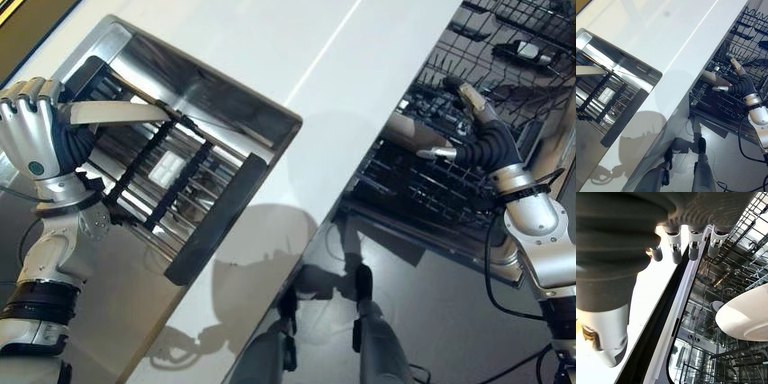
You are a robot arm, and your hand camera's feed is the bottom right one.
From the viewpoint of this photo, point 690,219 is 79 mm away.
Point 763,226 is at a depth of 461 mm.
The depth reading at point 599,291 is 57 mm.
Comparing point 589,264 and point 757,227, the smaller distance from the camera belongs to point 589,264.
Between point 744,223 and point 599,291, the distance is 565 mm.
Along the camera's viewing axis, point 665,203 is 59 mm out.
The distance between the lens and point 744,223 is 471 mm.
